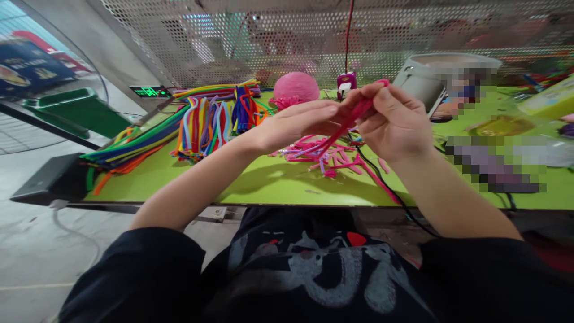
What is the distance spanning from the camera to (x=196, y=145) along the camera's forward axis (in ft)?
1.03

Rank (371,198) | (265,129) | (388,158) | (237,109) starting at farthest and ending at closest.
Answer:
(237,109), (371,198), (388,158), (265,129)

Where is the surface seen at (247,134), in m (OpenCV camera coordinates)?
(-0.050, -0.044, 0.167)

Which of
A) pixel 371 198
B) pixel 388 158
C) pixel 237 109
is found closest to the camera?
pixel 388 158

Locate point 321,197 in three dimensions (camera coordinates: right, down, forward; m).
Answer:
(0.059, 0.085, 0.260)

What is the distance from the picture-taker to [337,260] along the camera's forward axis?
7.23 inches

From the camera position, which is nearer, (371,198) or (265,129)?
(265,129)

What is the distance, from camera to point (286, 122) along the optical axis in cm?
14.9

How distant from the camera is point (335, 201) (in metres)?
0.25

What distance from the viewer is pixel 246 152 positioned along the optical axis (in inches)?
6.66

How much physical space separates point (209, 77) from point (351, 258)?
944mm

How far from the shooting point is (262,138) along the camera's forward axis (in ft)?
0.51

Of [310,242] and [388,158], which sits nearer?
[388,158]

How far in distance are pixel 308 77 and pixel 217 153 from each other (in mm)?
431

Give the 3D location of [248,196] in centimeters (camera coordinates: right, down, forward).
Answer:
(-7.7, 8.5, 26.4)

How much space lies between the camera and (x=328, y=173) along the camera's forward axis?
283 millimetres

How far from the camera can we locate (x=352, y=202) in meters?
0.25

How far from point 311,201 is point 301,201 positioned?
1.7 centimetres

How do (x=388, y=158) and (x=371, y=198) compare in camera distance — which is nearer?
(x=388, y=158)

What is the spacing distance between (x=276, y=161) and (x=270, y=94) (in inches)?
17.78

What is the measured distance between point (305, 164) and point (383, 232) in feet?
3.43

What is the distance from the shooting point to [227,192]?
0.881 feet

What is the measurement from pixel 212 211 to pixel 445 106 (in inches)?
53.40
